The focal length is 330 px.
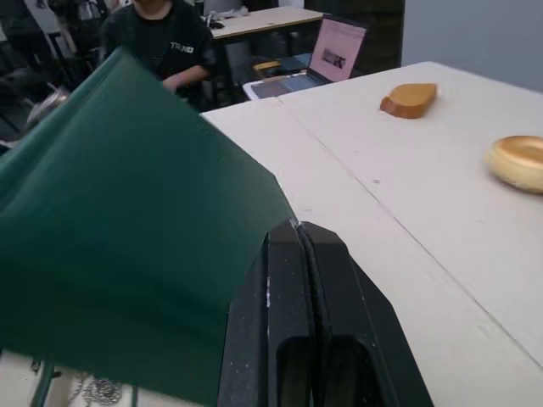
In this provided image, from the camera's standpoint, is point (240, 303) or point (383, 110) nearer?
point (240, 303)

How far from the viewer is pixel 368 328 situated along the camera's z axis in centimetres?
6.1

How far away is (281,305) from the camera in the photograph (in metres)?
0.062

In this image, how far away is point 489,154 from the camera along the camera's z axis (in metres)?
0.377

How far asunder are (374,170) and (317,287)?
39.4 cm

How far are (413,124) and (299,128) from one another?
185mm

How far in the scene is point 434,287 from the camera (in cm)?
27.4

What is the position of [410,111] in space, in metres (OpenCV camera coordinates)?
(0.226, -0.148, 0.534)

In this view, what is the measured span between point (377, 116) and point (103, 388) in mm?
528

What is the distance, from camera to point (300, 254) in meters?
0.073

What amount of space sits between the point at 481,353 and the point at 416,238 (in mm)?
118

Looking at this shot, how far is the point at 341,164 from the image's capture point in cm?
46.0

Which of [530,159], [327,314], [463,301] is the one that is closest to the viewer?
[327,314]

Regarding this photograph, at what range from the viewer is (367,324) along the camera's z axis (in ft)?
0.200

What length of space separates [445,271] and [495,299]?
42mm

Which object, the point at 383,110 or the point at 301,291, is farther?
the point at 383,110

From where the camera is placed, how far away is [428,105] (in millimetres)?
545

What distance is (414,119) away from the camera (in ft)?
1.766

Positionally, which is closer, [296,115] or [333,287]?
[333,287]

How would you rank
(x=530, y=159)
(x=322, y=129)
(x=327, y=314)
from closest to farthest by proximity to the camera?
(x=327, y=314), (x=530, y=159), (x=322, y=129)

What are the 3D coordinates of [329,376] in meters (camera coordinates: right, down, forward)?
(0.011, 0.032, 0.061)

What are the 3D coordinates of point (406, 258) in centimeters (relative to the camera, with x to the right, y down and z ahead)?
(12.5, 5.1, 30.4)

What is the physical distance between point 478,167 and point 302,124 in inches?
11.27
